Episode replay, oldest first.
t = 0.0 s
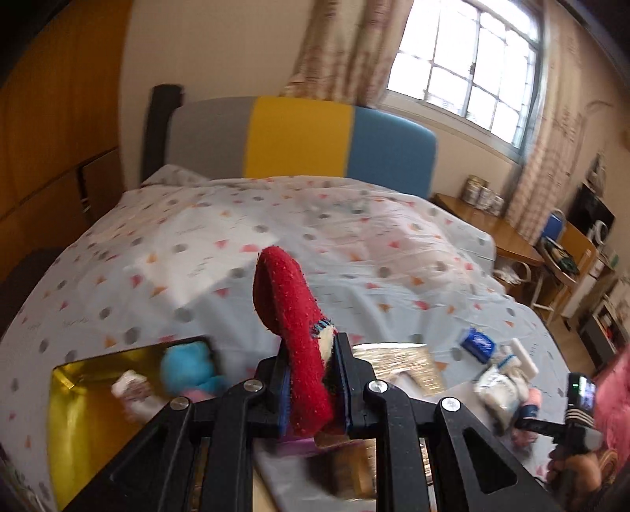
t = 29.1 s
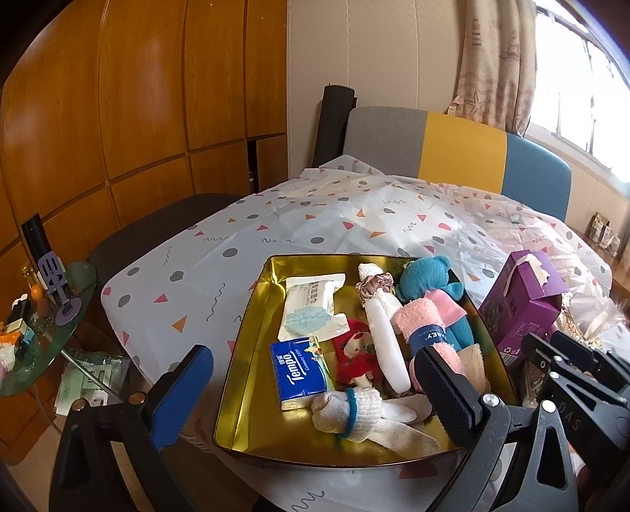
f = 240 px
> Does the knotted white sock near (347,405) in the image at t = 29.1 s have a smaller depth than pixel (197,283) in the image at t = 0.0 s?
Yes.
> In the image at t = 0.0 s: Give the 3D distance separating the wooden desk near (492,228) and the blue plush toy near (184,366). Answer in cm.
Roughly 129.5 cm.
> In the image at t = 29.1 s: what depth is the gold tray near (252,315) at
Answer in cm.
Roughly 27.7 cm.
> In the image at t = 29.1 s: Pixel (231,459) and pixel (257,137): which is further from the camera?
Pixel (257,137).
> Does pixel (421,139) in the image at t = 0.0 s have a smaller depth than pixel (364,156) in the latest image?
Yes.
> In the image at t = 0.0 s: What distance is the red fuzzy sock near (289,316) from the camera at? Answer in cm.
Roughly 9.6 cm.
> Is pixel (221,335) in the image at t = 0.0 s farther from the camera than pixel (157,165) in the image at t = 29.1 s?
No.
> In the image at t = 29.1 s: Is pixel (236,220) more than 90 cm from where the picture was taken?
No.
